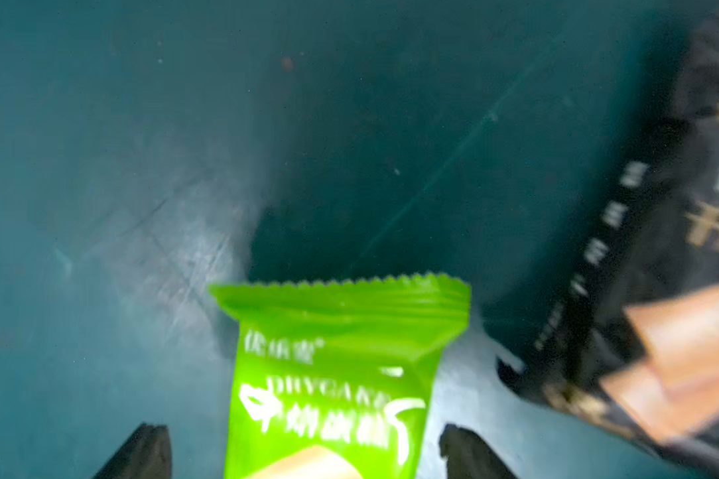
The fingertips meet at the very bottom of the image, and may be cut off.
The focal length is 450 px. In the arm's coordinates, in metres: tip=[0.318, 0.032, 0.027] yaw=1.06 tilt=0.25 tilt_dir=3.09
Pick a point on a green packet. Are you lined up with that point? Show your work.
Green packet: pixel (336, 341)
Spot straight below the gripper: (310, 448)
Offset right in the picture ≈ 0.005 m
Offset up in the picture ≈ 0.026 m
Picture right, in the arm's axes = (cos(yaw), sin(yaw)) = (cos(1.06), sin(1.06)) = (0.489, 0.872)
Picture up, in the arm's axes = (-sin(yaw), cos(yaw)) = (-0.872, 0.489)
Move = offset right × picture right + offset up × picture up = 0.005 × (0.489, 0.872) + 0.026 × (-0.872, 0.489) = (-0.020, 0.017) m
Goal = tip + move = (0.318, 0.032) + (-0.020, 0.017) = (0.298, 0.049) m
Distance to move = √((-0.020)² + 0.017²) = 0.026 m
Lined up (within 0.02 m)? 0.026 ≥ 0.02, so no
